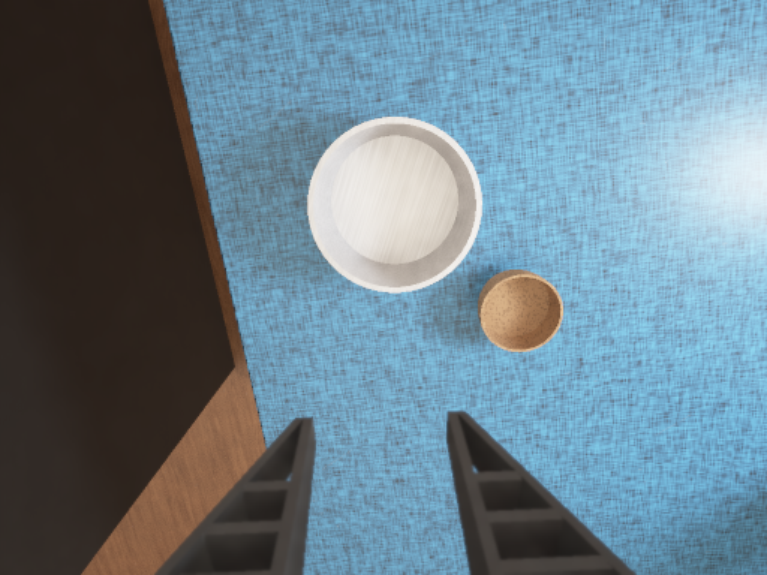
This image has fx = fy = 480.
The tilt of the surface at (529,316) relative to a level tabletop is 0°.
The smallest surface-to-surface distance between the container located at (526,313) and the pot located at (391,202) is 39 mm.
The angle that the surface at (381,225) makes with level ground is 0°.
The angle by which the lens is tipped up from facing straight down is 16°.
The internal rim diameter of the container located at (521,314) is 62 mm.
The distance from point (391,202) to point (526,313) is 149 mm.
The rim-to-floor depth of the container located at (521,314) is 24 mm.
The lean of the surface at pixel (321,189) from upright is 8°.
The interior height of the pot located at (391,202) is 48 mm.
